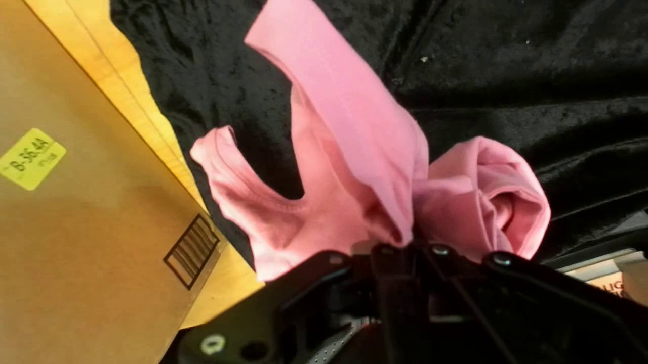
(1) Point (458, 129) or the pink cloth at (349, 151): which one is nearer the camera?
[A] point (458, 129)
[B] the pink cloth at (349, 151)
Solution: B
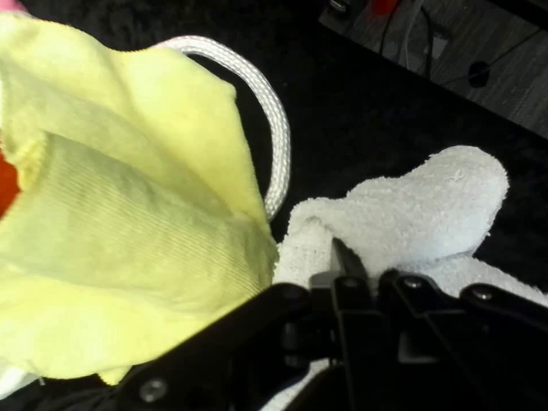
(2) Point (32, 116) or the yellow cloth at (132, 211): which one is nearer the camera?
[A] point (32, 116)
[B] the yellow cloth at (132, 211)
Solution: B
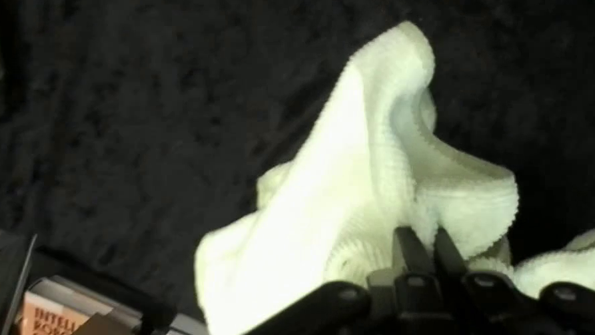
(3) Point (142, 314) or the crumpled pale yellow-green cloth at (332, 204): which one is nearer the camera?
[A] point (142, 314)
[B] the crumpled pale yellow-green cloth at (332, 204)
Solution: B
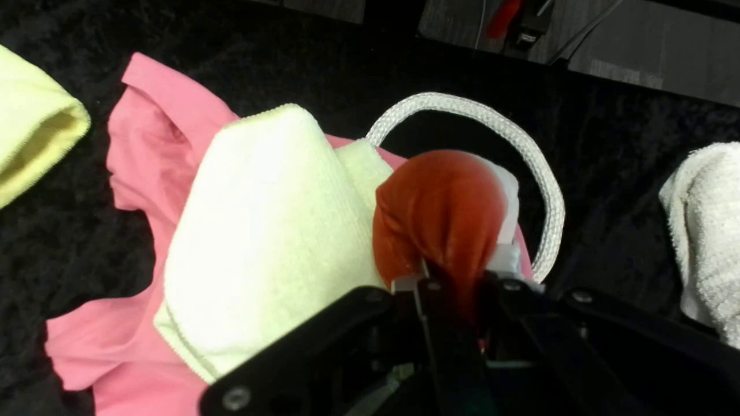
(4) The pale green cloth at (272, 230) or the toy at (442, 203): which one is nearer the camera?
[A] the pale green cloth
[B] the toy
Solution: B
